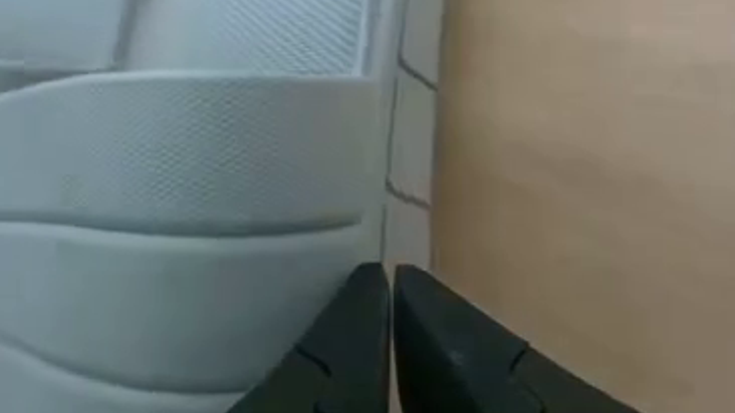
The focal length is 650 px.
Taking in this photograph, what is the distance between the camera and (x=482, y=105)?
0.666 feet

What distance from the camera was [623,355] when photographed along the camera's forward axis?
0.175 metres

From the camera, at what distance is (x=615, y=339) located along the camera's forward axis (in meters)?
0.176

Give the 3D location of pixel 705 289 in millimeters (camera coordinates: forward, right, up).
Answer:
(168, 85, -21)

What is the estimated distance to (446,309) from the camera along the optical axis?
3.45 inches

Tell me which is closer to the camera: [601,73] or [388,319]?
[388,319]

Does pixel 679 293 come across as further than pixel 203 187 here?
Yes

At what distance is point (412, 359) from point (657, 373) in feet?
0.349

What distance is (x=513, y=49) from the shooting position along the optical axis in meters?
0.201

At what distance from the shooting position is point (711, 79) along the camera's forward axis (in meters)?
0.174

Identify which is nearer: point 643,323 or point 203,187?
point 203,187

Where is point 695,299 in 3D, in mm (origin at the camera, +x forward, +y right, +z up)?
(169, 83, -23)

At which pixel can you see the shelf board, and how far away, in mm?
(667, 123), 178 mm

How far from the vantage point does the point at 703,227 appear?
0.559 ft

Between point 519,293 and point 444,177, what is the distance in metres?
0.042

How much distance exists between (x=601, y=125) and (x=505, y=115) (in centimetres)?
2.8

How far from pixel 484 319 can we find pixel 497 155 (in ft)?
0.393

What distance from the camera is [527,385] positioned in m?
0.068

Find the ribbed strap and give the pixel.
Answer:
(165, 223)
